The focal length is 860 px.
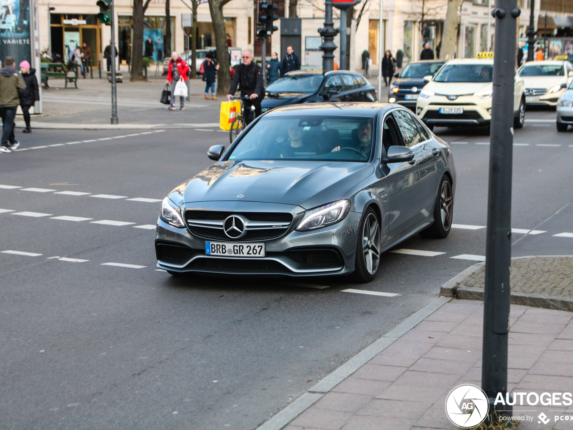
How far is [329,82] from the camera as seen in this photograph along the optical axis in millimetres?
20986

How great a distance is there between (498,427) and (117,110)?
25.2 m

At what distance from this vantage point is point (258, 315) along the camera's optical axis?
636cm

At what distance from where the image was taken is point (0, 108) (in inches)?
742

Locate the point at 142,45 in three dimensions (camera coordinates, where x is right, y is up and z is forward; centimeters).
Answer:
(-741, 874, 4408)

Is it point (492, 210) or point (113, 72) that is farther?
point (113, 72)

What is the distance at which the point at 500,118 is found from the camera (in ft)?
12.8

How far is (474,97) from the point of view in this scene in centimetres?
2013

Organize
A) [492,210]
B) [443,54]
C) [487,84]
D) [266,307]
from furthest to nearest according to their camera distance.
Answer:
1. [443,54]
2. [487,84]
3. [266,307]
4. [492,210]

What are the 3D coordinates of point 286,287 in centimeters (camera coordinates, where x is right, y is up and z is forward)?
(0, -61, 722)

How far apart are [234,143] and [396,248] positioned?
1.98m

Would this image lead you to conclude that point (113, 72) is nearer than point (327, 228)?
No

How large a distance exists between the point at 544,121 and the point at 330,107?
17.1 meters

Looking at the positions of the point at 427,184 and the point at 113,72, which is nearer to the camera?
the point at 427,184

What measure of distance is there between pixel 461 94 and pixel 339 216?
14.2 meters

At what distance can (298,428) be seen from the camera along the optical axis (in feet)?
13.6

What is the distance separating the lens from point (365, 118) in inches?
325

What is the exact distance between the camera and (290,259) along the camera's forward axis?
6.86m

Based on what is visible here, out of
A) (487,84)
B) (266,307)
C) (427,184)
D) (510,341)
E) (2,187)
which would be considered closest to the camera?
(510,341)

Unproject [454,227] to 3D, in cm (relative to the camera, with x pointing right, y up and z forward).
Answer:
(194, -15, 991)

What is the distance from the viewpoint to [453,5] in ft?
142

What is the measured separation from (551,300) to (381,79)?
4786 cm

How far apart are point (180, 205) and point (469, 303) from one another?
8.13 feet
